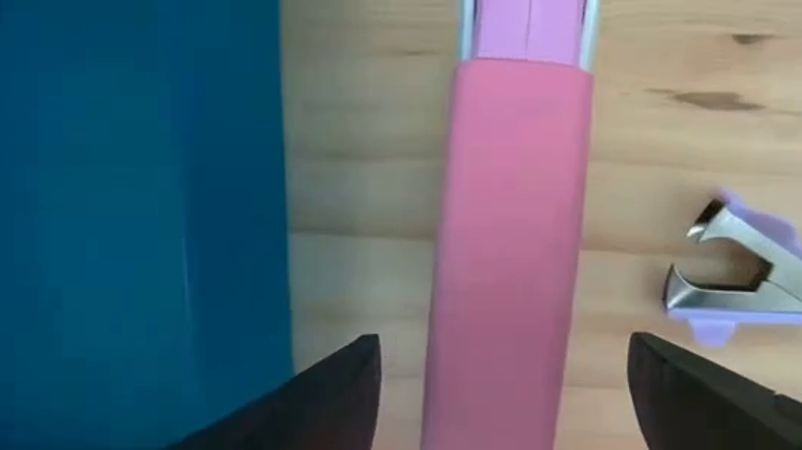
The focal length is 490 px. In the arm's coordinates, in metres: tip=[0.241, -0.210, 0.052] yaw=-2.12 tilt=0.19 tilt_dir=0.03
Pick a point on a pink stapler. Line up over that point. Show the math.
Pink stapler: at (510, 255)
Spot straight below the gripper: (511, 342)
Error right in the picture ≈ -0.001 m
Error up in the picture ≈ 0.021 m
Picture right, in the arm's axes = (cos(yaw), sin(yaw)) = (cos(-2.12), sin(-2.12)) = (-0.522, -0.853)
Picture up, in the arm's axes = (-sin(yaw), cos(yaw)) = (0.853, -0.522)
Move = error right × picture right + error up × picture up = -0.001 × (-0.522, -0.853) + 0.021 × (0.853, -0.522) = (0.018, -0.010) m
Goal = tip + move = (0.241, -0.210) + (0.018, -0.010) = (0.259, -0.220) m
Distance to move = √(0.018² + (-0.010)²) = 0.021 m
Lined up before moving (within 0.02 m)? 0.021 ≥ 0.02, so no
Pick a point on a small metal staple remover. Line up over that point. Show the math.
Small metal staple remover: at (795, 283)
Spot straight below the gripper: (511, 342)
Error right in the picture ≈ 0.088 m
Error up in the picture ≈ 0.006 m
Picture right, in the arm's axes = (cos(yaw), sin(yaw)) = (cos(-2.12), sin(-2.12)) = (-0.522, -0.853)
Picture up, in the arm's axes = (-sin(yaw), cos(yaw)) = (0.853, -0.522)
Move = error right × picture right + error up × picture up = 0.088 × (-0.522, -0.853) + 0.006 × (0.853, -0.522) = (-0.041, -0.078) m
Goal = tip + move = (0.241, -0.210) + (-0.041, -0.078) = (0.200, -0.288) m
Distance to move = √((-0.041)² + (-0.078)²) = 0.088 m
Lined up before moving (within 0.02 m)? 0.088 ≥ 0.02, so no
